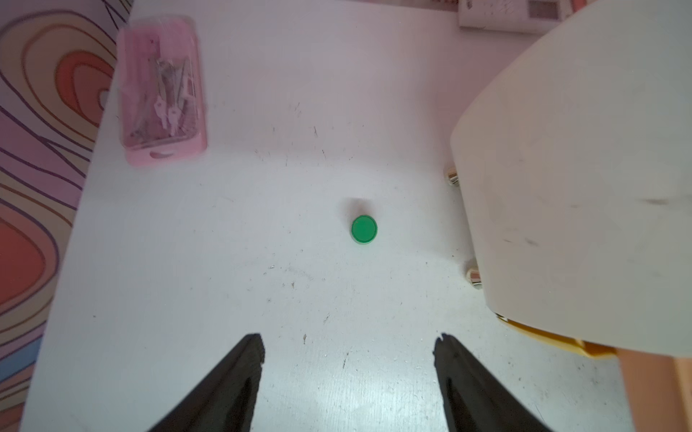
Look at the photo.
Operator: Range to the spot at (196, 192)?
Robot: Approx. 331 millimetres
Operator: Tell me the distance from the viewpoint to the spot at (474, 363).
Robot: Approx. 77 millimetres
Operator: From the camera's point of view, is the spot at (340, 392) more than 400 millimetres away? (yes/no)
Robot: No
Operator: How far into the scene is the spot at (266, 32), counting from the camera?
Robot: Approx. 370 millimetres
